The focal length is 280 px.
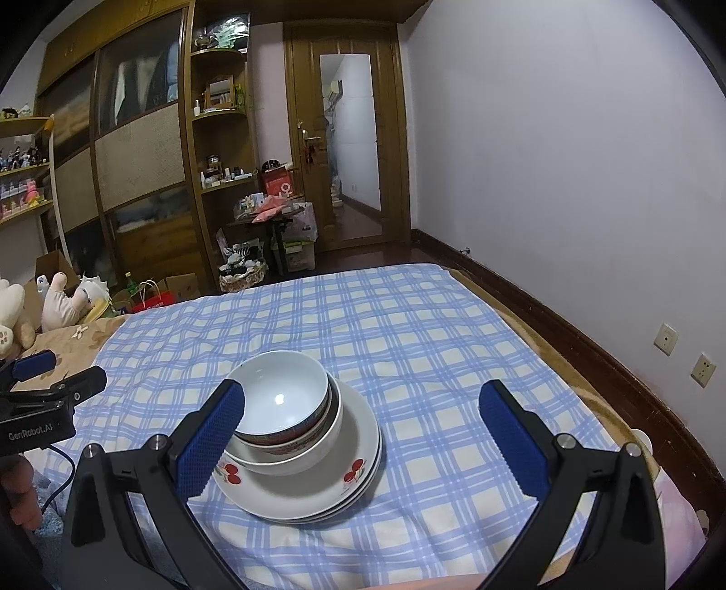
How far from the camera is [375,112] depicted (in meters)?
1.845

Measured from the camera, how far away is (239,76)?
3.858 feet

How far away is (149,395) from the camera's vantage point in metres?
0.339

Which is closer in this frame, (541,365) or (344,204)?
(541,365)

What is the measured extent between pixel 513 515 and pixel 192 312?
0.695 meters

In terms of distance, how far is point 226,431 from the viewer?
3.22 inches

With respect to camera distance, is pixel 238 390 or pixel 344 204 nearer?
pixel 238 390

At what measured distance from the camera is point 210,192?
136.1 centimetres

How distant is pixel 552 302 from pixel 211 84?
2233mm

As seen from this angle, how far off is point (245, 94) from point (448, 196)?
4.944 feet

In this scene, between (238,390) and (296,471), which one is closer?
(238,390)

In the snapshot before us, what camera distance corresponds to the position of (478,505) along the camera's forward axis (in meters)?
0.190

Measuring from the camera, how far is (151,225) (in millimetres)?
1304

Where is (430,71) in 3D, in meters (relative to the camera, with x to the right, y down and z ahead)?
(0.483, -1.628, 1.445)

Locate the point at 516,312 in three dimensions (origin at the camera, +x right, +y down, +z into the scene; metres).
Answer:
(0.791, 0.058, 1.286)

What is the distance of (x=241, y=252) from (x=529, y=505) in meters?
1.675

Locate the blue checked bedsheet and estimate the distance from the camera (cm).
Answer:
(409, 326), 46.3 cm

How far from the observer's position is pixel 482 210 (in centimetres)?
146.2
